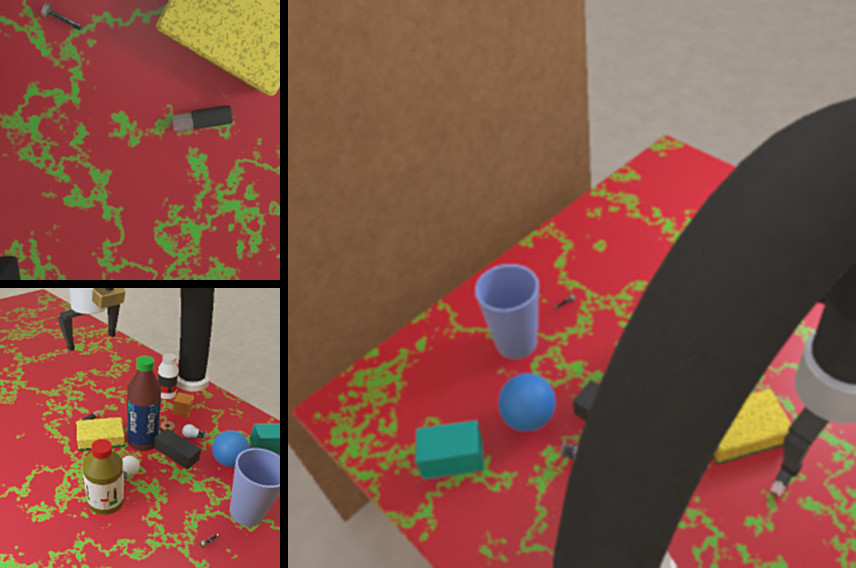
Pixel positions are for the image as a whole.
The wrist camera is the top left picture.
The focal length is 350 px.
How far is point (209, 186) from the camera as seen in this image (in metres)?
0.276

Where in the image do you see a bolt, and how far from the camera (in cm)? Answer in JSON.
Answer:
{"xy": [50, 11], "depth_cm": 24.8}

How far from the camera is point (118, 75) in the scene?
0.261 m

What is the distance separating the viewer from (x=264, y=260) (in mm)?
288

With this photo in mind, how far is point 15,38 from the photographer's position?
0.261 meters

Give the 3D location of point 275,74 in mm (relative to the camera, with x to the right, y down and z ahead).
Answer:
(89, -43, 220)

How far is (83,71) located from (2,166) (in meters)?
0.101

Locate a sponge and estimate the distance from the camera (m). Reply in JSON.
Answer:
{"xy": [243, 36], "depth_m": 0.217}

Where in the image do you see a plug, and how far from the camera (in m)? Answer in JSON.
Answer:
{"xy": [203, 118], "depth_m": 0.252}

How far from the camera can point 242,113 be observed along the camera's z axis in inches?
10.22

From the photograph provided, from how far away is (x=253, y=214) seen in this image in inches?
10.96

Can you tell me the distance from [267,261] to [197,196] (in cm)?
8.6

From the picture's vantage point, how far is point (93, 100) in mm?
267

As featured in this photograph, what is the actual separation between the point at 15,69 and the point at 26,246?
0.146m

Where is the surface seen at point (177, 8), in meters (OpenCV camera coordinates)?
(0.024, -0.083, 0.216)

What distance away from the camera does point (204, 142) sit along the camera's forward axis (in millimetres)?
268

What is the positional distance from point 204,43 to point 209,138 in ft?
0.257
